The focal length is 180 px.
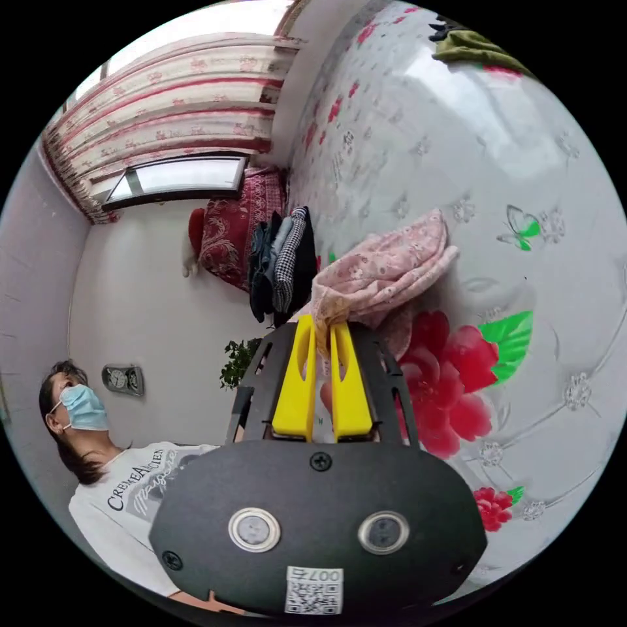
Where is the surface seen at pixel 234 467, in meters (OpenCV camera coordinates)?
(-0.023, 0.044, 0.041)

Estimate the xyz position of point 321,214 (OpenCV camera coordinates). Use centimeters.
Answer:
(3.1, -38.2, 61.3)

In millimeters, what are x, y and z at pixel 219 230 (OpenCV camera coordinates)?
(-672, -632, 1137)

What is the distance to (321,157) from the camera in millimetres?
605

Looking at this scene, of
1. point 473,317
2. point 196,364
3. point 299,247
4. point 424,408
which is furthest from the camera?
point 196,364

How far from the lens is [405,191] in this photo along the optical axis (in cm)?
23.6

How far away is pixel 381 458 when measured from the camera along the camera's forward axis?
0.141ft

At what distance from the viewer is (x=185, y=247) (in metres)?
1.28

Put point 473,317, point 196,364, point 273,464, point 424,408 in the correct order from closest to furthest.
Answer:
point 273,464 → point 473,317 → point 424,408 → point 196,364

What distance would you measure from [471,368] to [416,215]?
22.2 cm

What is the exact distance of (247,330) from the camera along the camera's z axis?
155.7 cm

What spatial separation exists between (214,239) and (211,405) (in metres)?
1.37

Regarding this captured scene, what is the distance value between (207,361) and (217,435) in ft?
2.35

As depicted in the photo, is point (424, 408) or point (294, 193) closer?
point (424, 408)

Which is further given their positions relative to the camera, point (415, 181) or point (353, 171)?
point (353, 171)

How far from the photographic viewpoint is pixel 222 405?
141.3 cm

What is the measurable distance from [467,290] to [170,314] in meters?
1.85

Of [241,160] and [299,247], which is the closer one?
[299,247]

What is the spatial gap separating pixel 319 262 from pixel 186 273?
133.2 centimetres

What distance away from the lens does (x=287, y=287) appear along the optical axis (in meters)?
0.62

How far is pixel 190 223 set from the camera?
45.86 inches

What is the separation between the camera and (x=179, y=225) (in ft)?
4.42

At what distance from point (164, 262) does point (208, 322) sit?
728 millimetres
